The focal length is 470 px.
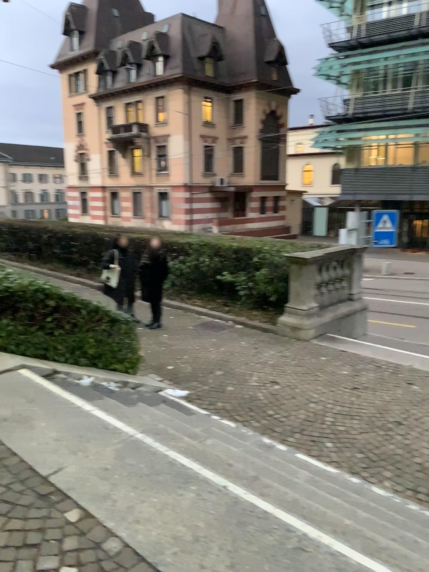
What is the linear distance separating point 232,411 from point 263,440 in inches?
30.2

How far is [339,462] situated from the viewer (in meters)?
4.22

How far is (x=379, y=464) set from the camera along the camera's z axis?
14.1 ft

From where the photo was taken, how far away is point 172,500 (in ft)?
8.15

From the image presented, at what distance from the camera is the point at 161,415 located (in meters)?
3.78

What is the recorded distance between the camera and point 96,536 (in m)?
2.23

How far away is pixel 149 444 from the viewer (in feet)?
9.77

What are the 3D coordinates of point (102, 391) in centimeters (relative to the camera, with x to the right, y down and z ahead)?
(-94, 94, 402)

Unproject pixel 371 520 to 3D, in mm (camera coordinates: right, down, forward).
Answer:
(888, 1360, 2682)

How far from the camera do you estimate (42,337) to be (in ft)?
16.4

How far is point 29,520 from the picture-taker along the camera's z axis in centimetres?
231

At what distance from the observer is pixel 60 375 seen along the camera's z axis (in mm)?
4266

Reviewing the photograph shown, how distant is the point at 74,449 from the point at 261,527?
4.27 ft

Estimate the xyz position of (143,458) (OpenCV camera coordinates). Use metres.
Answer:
(-0.43, 1.08, 2.87)
